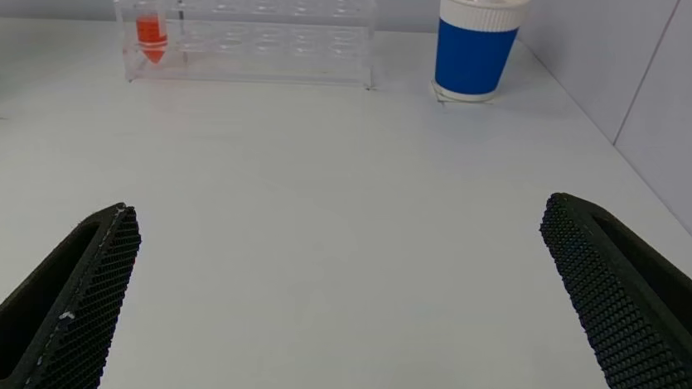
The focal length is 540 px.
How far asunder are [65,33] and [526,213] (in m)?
0.54

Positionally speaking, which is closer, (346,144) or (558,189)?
(558,189)

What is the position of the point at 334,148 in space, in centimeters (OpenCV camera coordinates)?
(-1.0, -3.6, 43.2)

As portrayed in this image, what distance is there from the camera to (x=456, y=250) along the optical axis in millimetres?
340

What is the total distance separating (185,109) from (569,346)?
351 millimetres

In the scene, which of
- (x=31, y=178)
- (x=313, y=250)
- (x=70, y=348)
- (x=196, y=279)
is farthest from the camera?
(x=31, y=178)

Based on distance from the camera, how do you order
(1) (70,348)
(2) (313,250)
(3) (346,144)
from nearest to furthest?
(1) (70,348) < (2) (313,250) < (3) (346,144)

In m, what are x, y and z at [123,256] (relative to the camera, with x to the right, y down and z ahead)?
(-0.047, 0.013, 0.110)

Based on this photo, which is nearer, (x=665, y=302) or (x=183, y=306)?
(x=665, y=302)

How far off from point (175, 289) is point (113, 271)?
0.646 feet

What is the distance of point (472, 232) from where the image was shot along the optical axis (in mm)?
356

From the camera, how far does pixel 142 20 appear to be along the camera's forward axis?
0.50 metres

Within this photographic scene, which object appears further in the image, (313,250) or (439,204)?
(439,204)

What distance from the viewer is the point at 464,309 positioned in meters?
0.30

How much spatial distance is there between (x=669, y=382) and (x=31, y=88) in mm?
542

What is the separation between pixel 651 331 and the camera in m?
0.09

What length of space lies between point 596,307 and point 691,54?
0.36 meters

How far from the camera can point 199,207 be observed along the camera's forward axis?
0.35 m

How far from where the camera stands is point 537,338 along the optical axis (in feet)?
0.93

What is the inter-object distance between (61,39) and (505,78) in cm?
48.5

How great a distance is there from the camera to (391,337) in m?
0.28

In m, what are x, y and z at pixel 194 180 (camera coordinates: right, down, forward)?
(-0.109, -0.010, 0.379)

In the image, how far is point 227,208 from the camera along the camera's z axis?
35.6cm
